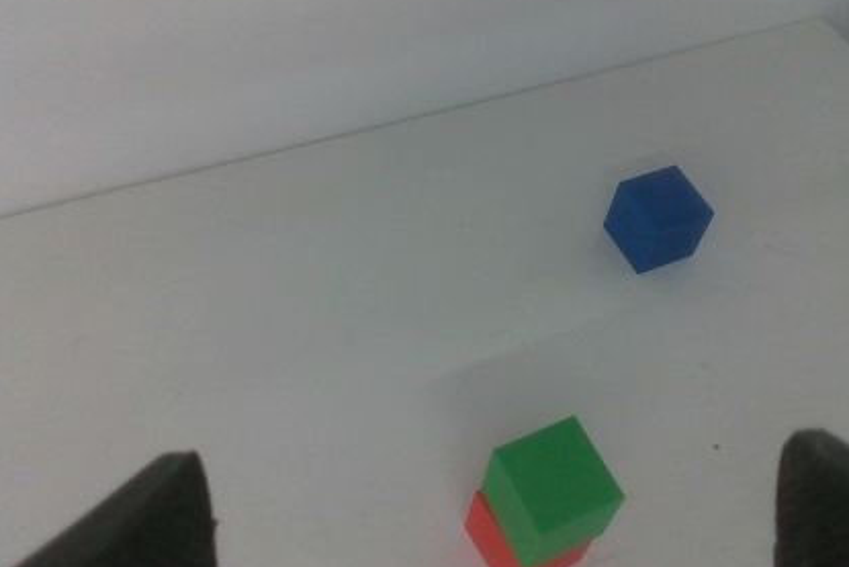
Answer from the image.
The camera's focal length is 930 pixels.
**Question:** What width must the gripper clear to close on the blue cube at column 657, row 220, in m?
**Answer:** It measures about 0.070 m.

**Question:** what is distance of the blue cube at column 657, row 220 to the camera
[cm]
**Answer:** The blue cube at column 657, row 220 sits about 64.1 cm away.

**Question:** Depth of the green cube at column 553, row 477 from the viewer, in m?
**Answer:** Estimated at 0.462 m.

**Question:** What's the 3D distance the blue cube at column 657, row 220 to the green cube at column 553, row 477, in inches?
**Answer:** Close to 9.6 in.

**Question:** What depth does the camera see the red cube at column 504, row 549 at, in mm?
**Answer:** 504 mm.

